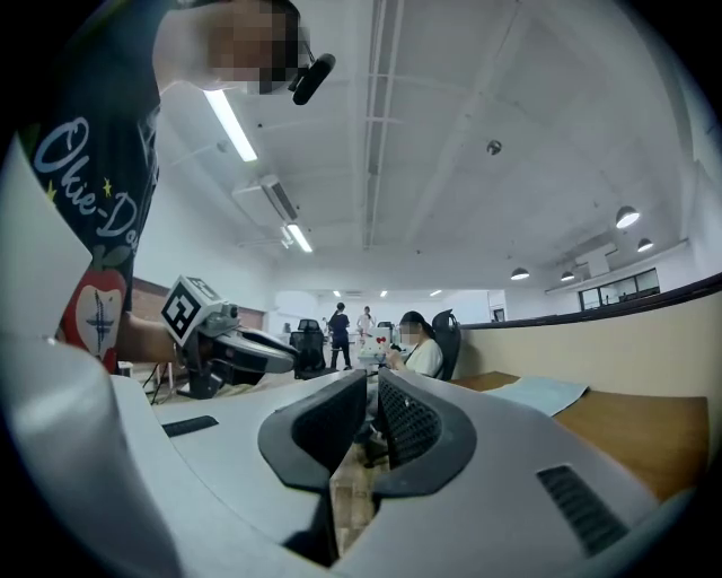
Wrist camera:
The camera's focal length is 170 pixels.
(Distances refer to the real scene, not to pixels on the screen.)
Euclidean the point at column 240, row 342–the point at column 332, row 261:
4.53 metres
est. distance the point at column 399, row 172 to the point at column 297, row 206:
1.97 metres
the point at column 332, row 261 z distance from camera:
4.56 metres
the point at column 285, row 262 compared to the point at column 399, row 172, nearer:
The point at column 399, row 172
